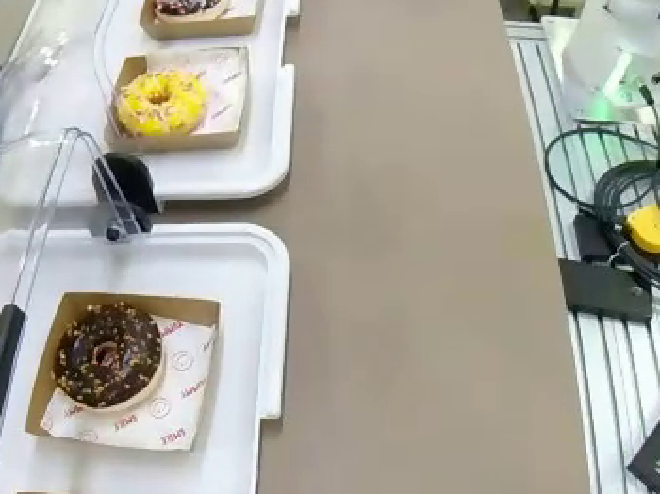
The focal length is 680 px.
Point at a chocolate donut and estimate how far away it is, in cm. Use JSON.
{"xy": [112, 349], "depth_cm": 53.9}
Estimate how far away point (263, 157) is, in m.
0.65
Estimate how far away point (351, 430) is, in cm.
53.3
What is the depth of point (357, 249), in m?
0.61
